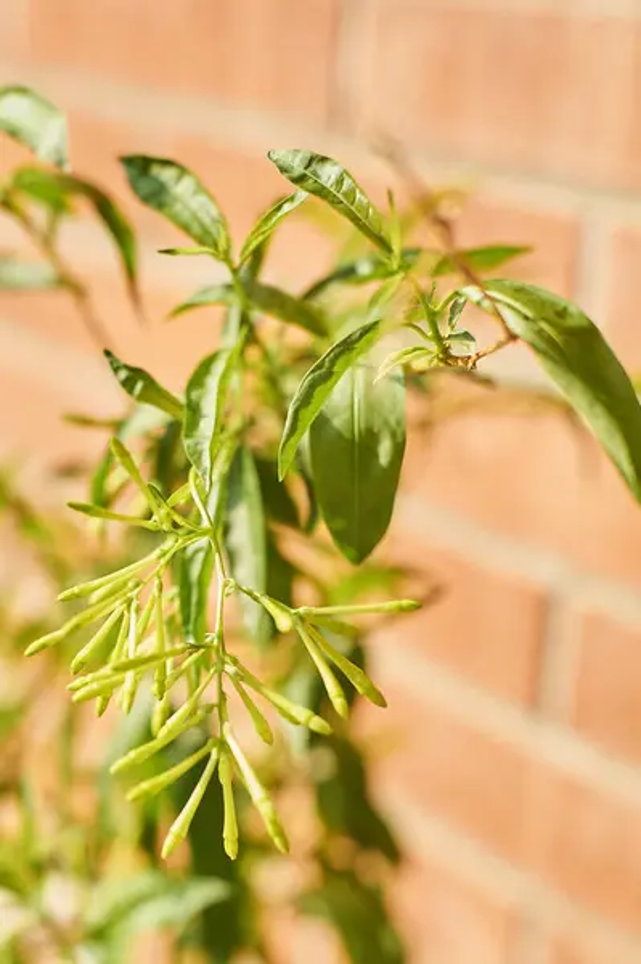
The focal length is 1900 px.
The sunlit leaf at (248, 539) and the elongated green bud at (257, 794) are 8.3 centimetres apart.
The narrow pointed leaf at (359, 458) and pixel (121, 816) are 23.6 centimetres apart.
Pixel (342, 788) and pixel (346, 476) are 22.9 centimetres apart.
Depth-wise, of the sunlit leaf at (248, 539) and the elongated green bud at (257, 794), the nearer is the elongated green bud.
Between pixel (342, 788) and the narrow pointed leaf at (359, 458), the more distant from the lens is pixel (342, 788).
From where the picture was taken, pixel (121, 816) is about 56.0 centimetres away.
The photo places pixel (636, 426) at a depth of 35.5 centimetres.
